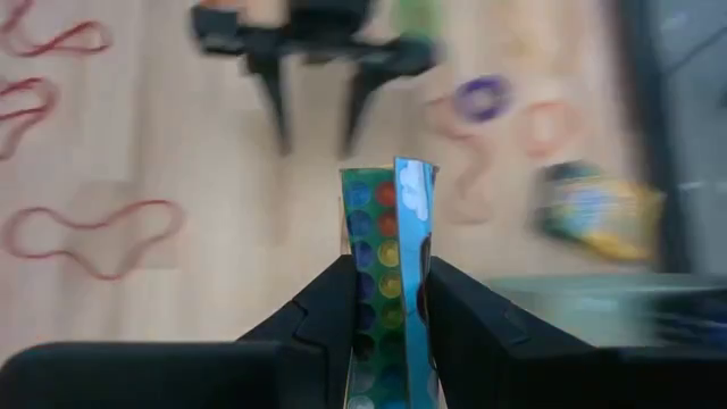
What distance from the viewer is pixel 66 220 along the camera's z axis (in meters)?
0.312

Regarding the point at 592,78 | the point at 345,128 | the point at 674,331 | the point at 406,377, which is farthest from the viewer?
the point at 592,78

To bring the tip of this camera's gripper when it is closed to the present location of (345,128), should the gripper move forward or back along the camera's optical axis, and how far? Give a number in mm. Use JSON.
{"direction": "forward", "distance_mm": 183}

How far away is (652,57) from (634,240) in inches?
8.39

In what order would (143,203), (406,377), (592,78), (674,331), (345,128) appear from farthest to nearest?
(592,78) → (674,331) → (143,203) → (345,128) → (406,377)

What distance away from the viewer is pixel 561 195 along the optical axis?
1.155ft

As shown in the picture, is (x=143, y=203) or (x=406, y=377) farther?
(x=143, y=203)

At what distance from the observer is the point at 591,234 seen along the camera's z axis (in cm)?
34.6

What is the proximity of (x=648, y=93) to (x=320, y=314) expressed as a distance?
0.483m

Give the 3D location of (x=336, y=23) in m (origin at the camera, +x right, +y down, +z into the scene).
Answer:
(-0.017, -0.132, 0.264)

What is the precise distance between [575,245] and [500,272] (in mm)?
87

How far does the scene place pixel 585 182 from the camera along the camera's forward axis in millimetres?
354

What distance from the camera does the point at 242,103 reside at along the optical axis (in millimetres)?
352

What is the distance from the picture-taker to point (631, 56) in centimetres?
41.7

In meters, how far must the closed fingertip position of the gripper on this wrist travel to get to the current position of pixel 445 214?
0.259

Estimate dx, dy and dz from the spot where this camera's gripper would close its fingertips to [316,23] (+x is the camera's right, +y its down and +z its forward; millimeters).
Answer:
(-43, -150, 154)

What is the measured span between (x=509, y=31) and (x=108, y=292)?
0.474 meters

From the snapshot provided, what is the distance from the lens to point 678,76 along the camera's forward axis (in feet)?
1.386

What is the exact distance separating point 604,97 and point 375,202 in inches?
16.79

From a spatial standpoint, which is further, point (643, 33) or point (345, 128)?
point (643, 33)

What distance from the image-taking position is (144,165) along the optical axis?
1.081 ft

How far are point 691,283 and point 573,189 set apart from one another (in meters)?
0.153

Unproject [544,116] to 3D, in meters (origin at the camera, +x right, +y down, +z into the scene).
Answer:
(0.197, -0.096, 0.392)

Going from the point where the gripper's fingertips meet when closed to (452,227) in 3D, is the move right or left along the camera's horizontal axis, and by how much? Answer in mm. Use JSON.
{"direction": "right", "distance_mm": 78}

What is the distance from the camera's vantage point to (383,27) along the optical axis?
15.19 inches

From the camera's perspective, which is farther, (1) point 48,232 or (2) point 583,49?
(2) point 583,49

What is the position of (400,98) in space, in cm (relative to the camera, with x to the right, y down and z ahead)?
(4.0, -11.0, 37.4)
